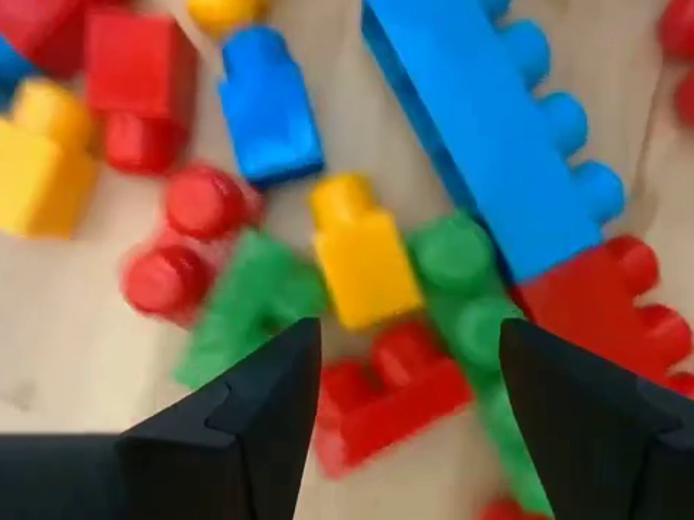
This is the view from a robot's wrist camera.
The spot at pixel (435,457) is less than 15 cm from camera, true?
No.
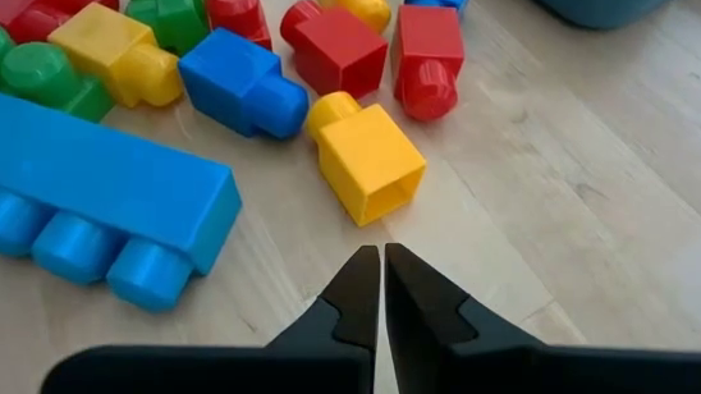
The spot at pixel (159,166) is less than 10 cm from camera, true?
No.
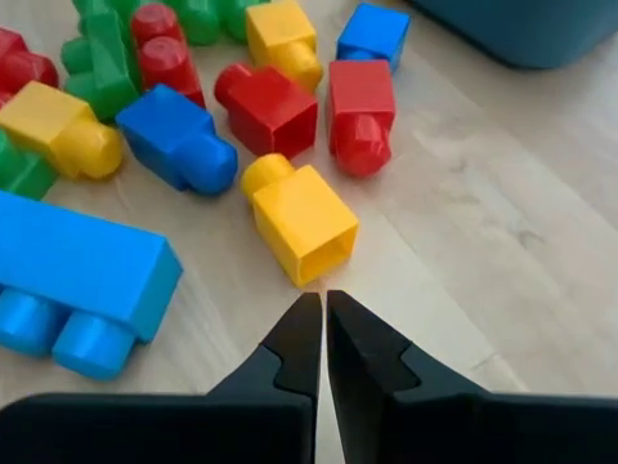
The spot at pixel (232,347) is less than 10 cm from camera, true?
No.
